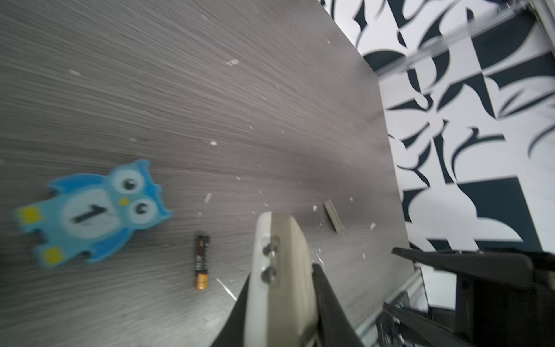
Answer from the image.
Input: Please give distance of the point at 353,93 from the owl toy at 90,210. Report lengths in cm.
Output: 60.5 cm
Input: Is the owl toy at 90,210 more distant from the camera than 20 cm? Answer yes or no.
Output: no
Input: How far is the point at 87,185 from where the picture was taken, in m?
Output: 0.129 m
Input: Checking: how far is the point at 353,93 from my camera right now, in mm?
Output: 577 mm
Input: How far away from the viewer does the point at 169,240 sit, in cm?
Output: 17.1 cm
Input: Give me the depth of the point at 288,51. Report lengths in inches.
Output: 14.5 in
